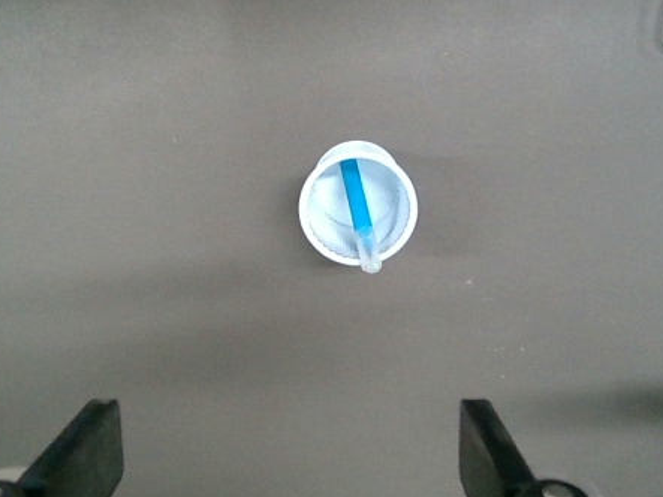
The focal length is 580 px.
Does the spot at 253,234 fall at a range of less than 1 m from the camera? Yes
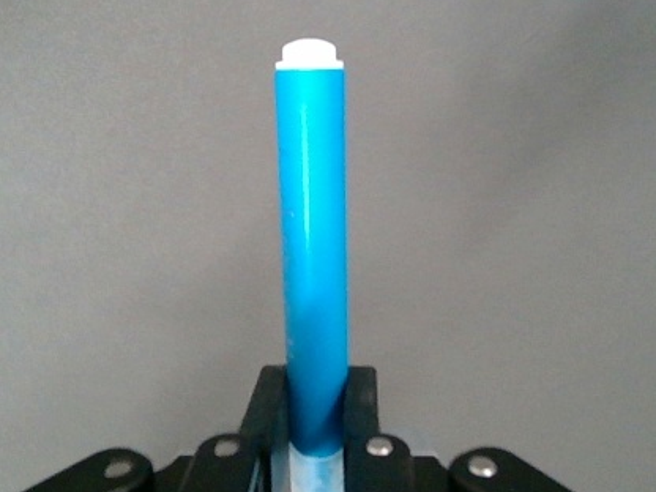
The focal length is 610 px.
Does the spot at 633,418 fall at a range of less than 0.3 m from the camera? No
